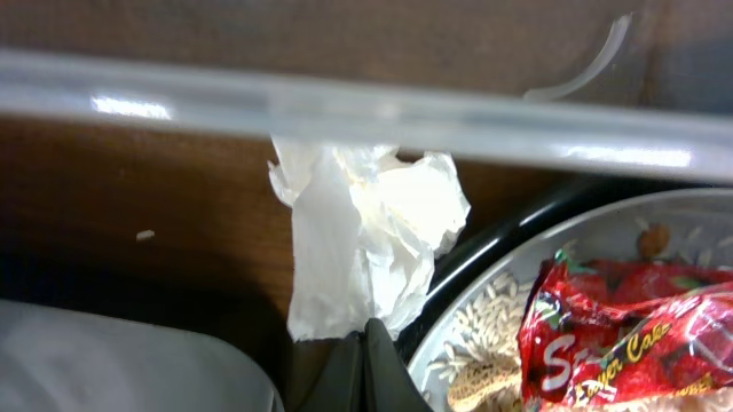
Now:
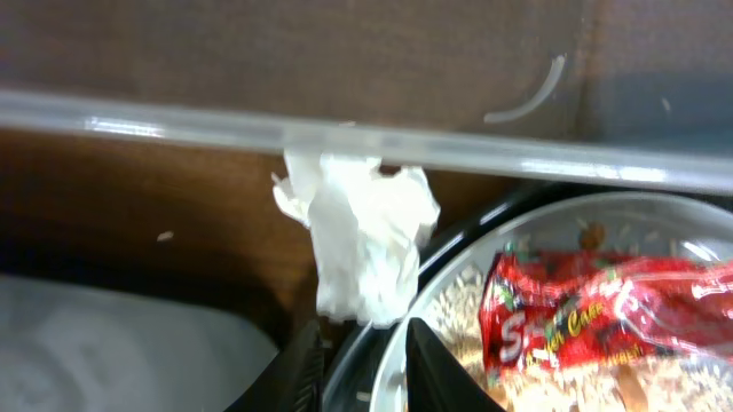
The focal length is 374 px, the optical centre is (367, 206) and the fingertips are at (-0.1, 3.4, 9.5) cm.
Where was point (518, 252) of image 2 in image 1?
[569, 261]
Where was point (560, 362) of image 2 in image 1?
[616, 393]
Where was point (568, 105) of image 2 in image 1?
[631, 79]
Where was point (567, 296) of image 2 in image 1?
[631, 316]
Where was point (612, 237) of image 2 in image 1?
[677, 241]
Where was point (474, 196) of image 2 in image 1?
[513, 193]
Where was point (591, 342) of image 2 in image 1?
[654, 371]
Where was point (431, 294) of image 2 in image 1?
[459, 307]
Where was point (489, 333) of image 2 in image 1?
[529, 357]
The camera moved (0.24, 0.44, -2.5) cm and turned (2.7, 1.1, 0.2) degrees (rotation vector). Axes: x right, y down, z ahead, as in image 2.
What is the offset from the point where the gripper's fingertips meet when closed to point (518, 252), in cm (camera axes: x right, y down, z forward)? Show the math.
Match in image 1: (569, 261)
Lens distortion: small
Corrected for the turn = (569, 261) rotated by (-2.7, -1.1, -0.2) degrees = (562, 278)
Disparity in x = 562 - 518 = 44 px
Pixels from centre = 562 - 367 = 195 px
Depth = (focal length × move right - pixels from centre × move ahead) / disparity = (374 × 0.24 - 195 × (-2.5)) / 44 = (89.76 - (-487.5)) / 44 = 577.26 / 44 = 13.1 cm
Right of the camera = (x - centre x) × depth / focal length = (518 - 367) × 13.1 / 374 = 5.3 cm
Down from the camera = (y - centre y) × depth / focal length = (252 - 206) × 13.1 / 374 = 1.6 cm
Offset = (right, down, depth) - fingertips = (5.3, 1.6, 13.1) - (-0.1, 3.4, 9.5) = (5.4, -1.8, 3.6) cm
Would the fingertips close on that exact spot? no
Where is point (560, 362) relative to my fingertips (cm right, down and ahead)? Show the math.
Match in image 1: (616, 393)
Lens distortion: small
Corrected for the turn = (616, 393) rotated by (-2.7, -1.1, -0.2) degrees = (612, 412)
Disparity in x = 612 - 560 = 52 px
Pixels from centre = 612 - 367 = 245 px
Depth = (focal length × move right - pixels from centre × move ahead) / disparity = (374 × 0.24 - 245 × (-2.5)) / 52 = (89.76 - (-612.5)) / 52 = 702.26 / 52 = 13.5 cm
Right of the camera ≈ 7.1 cm
Down from the camera ≈ 5.7 cm
Offset = (right, down, depth) - fingertips = (7.1, 5.7, 13.5) - (-0.1, 3.4, 9.5) = (7.2, 2.3, 4.0) cm
Would the fingertips close on that exact spot? no
